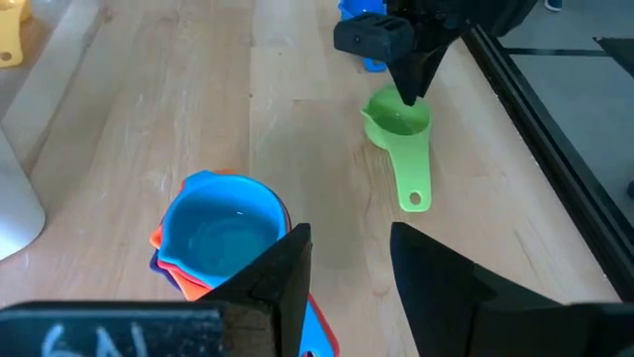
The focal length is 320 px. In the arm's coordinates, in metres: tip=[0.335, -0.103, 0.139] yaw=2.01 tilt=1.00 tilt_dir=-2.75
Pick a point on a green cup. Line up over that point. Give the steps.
Green cup: pixel (397, 122)
Where the gripper would land: (317, 329)
Offset right in the image ~ 0.081 m
Offset up in the image ~ 0.201 m
Image right, in the arm's axes = (cos(yaw), sin(yaw)) = (cos(2.01), sin(2.01)) = (-0.425, 0.905)
Image up, in the arm's axes = (-sin(yaw), cos(yaw)) = (-0.905, -0.425)
Move = offset right * image right + offset up * image up = 0.081 * (-0.425, 0.905) + 0.201 * (-0.905, -0.425) = (-0.216, -0.012) m
New position = tip + move = (0.335, -0.103) + (-0.216, -0.012) = (0.119, -0.115) m
Length of the move = sqrt((-0.216)**2 + (-0.012)**2) = 0.216 m
Lined up already (within 0.02 m)? 0.216 >= 0.02, so no
